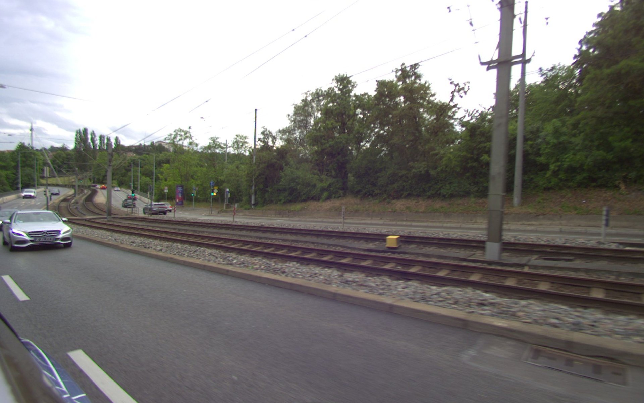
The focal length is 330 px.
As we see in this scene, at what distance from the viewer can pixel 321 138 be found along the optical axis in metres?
30.3

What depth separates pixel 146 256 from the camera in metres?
10.2

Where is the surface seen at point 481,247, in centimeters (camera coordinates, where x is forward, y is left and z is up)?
(1059, -519, -144)

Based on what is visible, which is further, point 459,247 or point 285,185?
point 285,185

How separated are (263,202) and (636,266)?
113 ft

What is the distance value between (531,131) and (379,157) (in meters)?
11.0

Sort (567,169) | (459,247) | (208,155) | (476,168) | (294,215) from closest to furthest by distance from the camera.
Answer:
(459,247), (567,169), (476,168), (294,215), (208,155)

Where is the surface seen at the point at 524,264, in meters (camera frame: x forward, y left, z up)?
(7.38, -4.58, -1.37)

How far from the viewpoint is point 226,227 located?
68.8ft

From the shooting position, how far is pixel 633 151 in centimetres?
1634

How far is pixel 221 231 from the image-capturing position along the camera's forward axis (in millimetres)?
18394

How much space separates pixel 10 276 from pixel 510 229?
64.3 ft

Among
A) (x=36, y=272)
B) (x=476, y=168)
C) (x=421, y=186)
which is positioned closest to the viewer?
(x=36, y=272)

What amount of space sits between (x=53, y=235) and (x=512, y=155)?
23.5m

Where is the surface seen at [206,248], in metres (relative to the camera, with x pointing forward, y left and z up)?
(11.58, 3.81, -1.62)

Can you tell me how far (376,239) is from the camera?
11571mm

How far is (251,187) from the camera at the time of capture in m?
39.8

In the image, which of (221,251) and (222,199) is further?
(222,199)

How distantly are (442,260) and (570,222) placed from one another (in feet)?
42.5

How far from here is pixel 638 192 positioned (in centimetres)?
1658

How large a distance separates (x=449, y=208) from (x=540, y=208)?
202 inches

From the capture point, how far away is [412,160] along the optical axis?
26.6m
